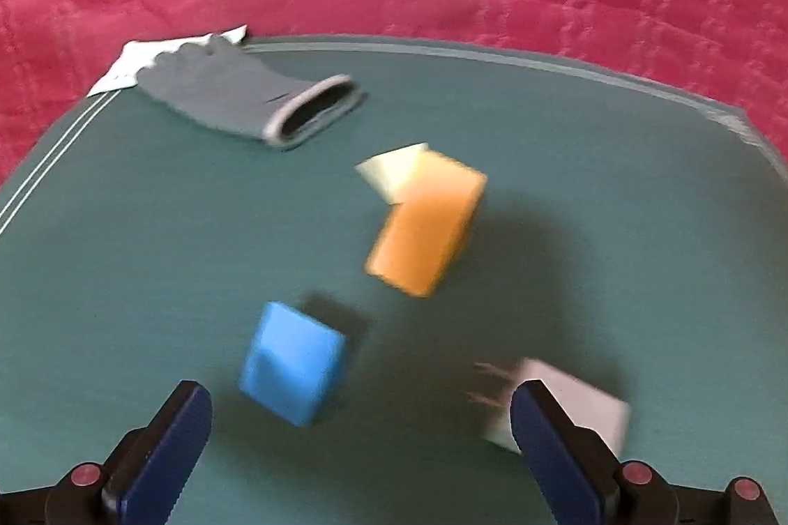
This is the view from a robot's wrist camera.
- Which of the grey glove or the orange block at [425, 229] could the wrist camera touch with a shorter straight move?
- the orange block
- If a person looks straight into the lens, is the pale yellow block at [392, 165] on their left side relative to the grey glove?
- yes
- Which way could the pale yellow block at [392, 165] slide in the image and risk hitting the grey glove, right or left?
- left
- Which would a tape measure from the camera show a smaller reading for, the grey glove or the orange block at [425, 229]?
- the orange block
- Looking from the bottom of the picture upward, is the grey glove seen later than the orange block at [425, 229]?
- yes
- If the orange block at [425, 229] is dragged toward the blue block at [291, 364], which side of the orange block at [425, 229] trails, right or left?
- right
